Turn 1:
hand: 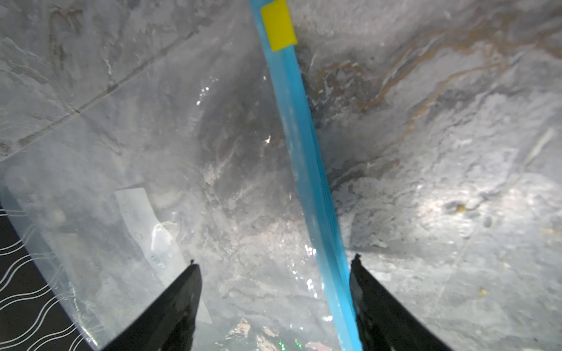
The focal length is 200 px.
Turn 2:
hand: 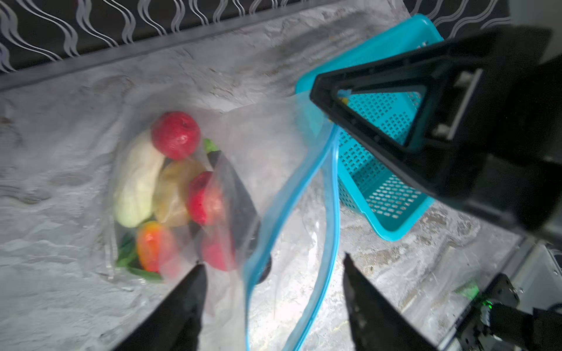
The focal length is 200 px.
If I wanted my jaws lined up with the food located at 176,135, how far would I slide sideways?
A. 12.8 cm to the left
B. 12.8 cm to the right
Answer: A
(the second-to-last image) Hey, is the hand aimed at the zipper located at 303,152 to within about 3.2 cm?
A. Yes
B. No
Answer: B
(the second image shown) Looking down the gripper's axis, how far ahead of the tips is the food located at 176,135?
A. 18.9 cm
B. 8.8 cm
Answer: A
